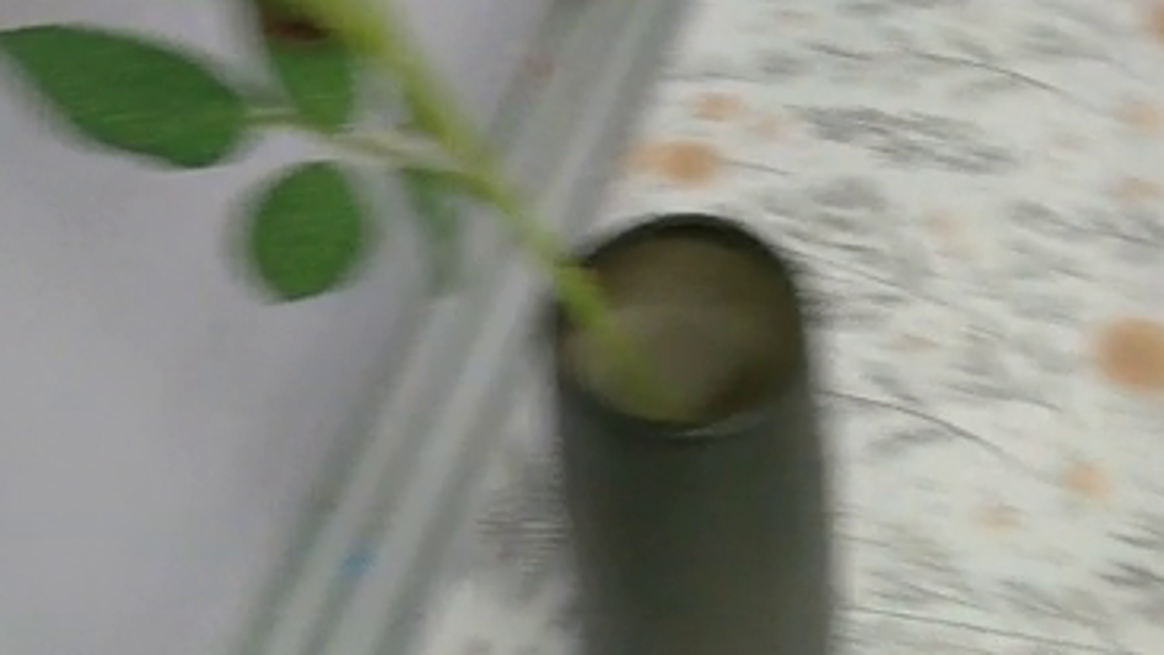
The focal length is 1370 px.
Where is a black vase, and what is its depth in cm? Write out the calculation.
Location: (701, 488)
Edge pixels: (564, 499), (826, 467)
Apparent size = √((826 - 564)² + (499 - 467)²) = 264 px
Actual size ≈ 7.2 cm
Distance = focal length · actual size / apparent size = 1370 · 7.2 / 264 = 37.4 cm
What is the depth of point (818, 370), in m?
0.35
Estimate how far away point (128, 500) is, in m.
0.50
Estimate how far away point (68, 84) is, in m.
0.26
